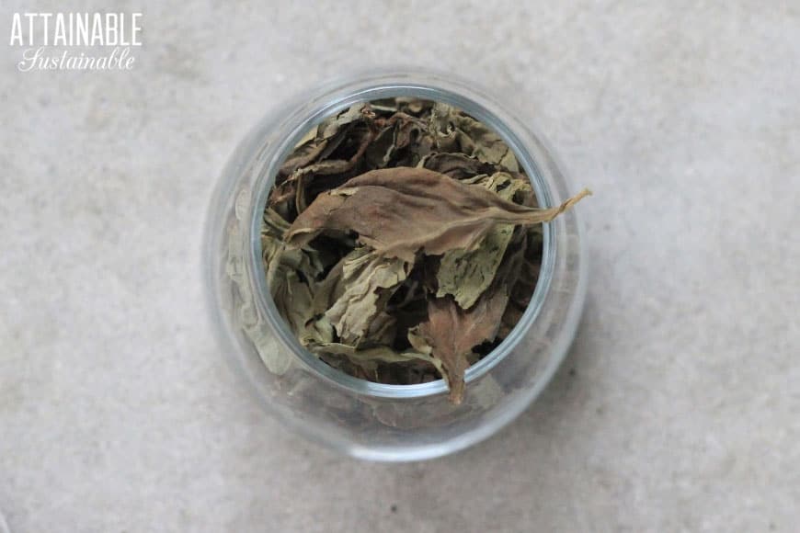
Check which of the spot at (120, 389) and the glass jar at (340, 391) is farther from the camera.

The spot at (120, 389) is farther.

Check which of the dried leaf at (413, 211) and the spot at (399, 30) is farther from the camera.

The spot at (399, 30) is farther.

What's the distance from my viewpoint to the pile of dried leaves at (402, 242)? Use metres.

I'd say 0.282 metres.

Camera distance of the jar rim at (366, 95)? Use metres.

It's about 0.302 metres away.

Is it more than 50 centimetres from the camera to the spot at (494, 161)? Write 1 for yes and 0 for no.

0

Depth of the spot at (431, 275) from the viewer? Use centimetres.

That's 29.2 centimetres.

